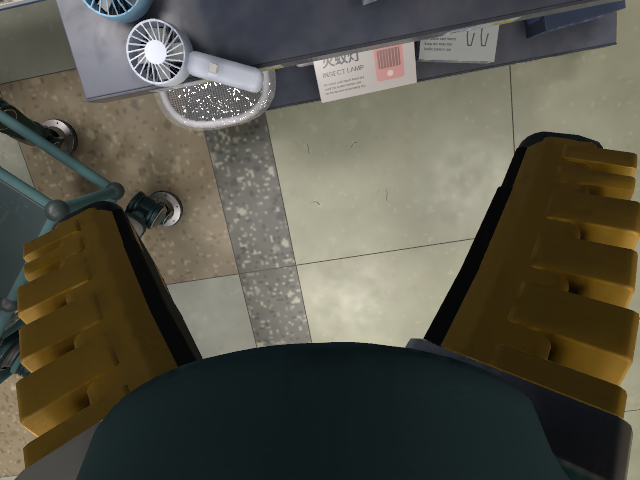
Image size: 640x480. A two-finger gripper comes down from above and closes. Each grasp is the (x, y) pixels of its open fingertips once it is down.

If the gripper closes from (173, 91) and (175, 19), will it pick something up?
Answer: Yes

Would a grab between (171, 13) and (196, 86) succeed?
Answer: Yes

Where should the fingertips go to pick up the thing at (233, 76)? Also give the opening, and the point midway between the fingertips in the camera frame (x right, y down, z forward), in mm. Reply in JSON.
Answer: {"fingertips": [[182, 18], [187, 92]], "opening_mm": 88, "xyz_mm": [-173, -236, 552]}

